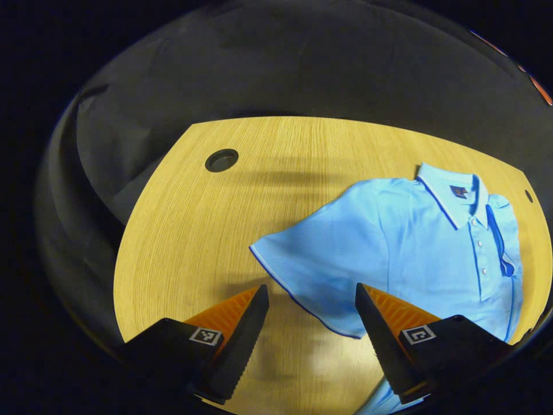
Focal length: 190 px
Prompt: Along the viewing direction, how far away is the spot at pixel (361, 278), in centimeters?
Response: 15.4 cm.

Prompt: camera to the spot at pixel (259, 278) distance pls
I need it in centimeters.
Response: 17.1 cm from the camera.

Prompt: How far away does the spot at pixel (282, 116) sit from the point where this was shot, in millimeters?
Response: 340 mm.

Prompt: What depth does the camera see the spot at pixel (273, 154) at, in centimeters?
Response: It's 26.6 cm away.

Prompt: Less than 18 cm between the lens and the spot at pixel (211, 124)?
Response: nope

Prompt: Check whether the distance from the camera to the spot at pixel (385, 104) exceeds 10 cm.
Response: yep

